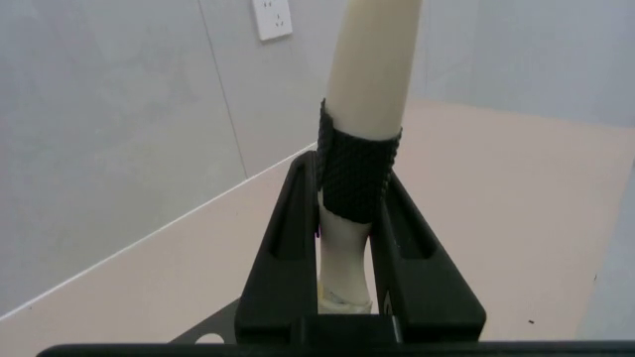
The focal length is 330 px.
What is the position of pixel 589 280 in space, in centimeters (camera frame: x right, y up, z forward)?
(35.9, -12.8, 43.2)

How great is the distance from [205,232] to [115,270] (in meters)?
0.16

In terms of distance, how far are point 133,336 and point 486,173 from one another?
68.8 cm

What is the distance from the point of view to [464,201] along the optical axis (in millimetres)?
607

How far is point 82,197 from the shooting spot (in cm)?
52.6

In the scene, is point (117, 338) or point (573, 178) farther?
point (573, 178)

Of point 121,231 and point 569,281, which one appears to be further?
point 121,231

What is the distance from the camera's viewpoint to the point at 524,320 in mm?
389

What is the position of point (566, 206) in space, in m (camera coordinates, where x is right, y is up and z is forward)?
(0.427, -0.041, 0.562)

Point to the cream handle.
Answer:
[372, 59]

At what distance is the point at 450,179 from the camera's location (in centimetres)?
66.3

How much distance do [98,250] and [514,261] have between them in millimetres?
681

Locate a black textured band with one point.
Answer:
[359,174]

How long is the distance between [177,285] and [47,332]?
182 millimetres

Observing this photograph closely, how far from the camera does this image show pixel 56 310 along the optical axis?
0.51m

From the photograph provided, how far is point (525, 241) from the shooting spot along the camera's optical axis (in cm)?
50.3

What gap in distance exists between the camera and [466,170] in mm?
691

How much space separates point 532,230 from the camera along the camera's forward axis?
520mm
